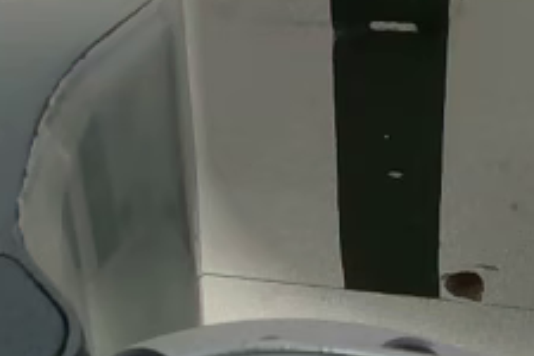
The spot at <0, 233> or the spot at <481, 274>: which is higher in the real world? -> The spot at <0, 233> is higher.
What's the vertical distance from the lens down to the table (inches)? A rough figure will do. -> It's 6 inches up.
